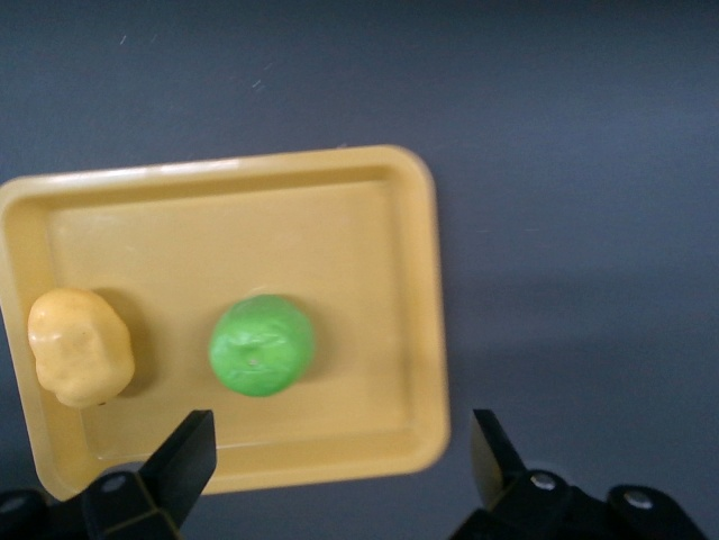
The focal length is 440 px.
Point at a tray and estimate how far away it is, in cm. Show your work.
Pixel: (328, 230)
Edge pixels: (11, 344), (440, 306)
Size in the image = sqrt((440 - 11)^2 + (344 - 306)^2) = 431 px
Real size: about 32.3 cm
Distance = focal length * real size / size in the image = 440 * 32.3 / 431 = 33.0 cm
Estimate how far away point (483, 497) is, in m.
0.133
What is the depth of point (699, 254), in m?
0.374
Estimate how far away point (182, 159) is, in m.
0.338
